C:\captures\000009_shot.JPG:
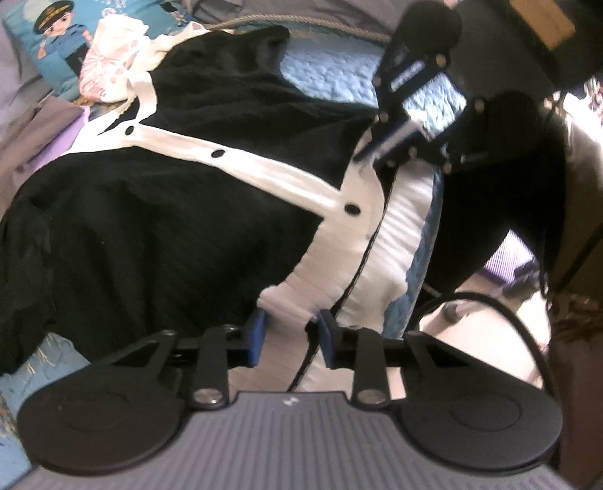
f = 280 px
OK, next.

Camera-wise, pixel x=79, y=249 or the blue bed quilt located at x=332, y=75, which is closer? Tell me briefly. Pixel x=79, y=249, it seems.
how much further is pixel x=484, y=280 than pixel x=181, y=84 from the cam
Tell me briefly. Pixel x=484, y=280 is 28.6 centimeters farther back.
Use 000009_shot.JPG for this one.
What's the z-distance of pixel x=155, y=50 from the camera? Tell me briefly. 33.2 centimeters or so.
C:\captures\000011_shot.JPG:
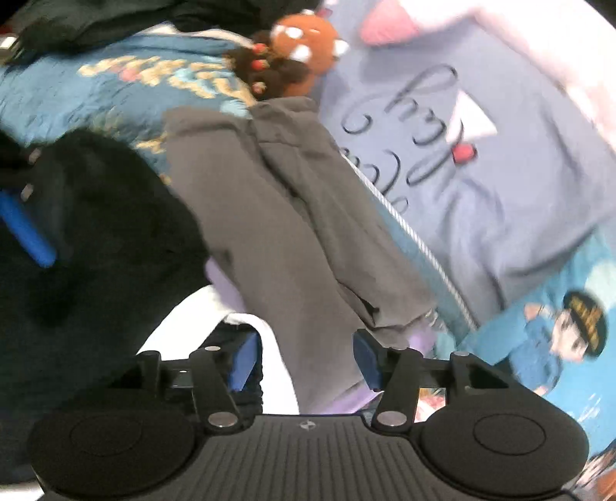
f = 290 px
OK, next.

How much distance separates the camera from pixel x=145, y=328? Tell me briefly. I'd estimate 14.3 centimeters.
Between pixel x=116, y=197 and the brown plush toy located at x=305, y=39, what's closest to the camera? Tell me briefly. It looks like pixel x=116, y=197 is nearer.
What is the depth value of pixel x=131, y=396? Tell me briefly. 5.6 centimeters or so.
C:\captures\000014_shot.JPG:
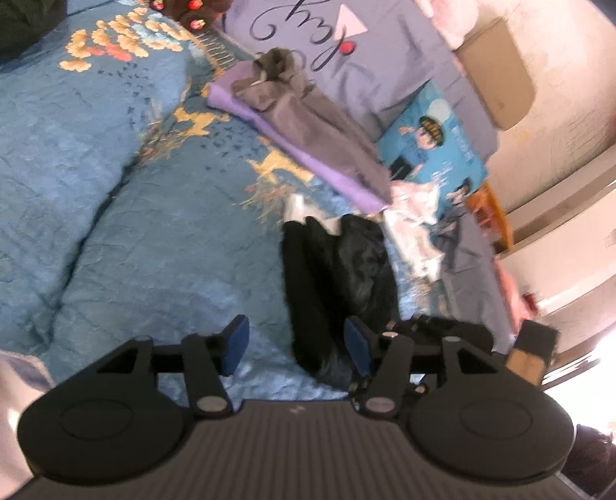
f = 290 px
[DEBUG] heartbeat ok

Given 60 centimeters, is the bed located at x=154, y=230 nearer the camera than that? yes
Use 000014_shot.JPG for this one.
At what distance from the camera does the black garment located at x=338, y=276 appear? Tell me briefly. 32.9 centimeters from the camera.
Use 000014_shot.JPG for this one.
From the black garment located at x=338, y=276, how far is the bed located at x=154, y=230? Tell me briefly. Estimated: 20.6 centimeters.
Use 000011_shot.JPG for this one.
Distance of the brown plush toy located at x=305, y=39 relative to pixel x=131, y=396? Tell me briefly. I'd say 59.3 centimeters.
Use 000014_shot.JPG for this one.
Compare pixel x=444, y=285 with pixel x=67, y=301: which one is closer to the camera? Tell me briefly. Pixel x=67, y=301 is in front.
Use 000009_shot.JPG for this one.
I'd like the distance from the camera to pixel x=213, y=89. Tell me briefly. Pixel x=213, y=89 sits about 28.6 centimeters away.
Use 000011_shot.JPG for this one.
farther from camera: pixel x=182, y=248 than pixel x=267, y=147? no
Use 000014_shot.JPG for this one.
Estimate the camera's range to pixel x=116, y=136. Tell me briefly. The camera is 26.8 centimeters from pixel x=116, y=136.
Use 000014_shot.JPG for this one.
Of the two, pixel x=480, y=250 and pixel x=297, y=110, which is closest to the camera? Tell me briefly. The closer one is pixel x=297, y=110.
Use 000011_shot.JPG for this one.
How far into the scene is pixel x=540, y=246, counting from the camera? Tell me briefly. Around 34.9 centimeters.
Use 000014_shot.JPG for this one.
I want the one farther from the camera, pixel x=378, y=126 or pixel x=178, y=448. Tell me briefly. The farther one is pixel x=378, y=126.
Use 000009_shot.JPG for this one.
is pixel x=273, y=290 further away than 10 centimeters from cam yes
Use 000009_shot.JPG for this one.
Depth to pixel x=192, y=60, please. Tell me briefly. Estimated at 31.8 centimeters.
